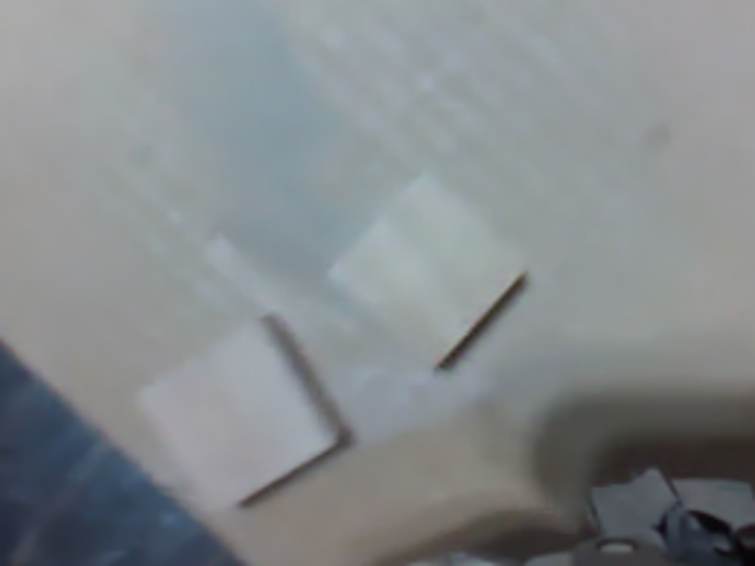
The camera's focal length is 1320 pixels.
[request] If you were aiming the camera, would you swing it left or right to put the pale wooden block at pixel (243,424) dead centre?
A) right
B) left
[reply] B)
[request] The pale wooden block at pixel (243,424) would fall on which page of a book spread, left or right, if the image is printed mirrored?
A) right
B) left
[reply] A)
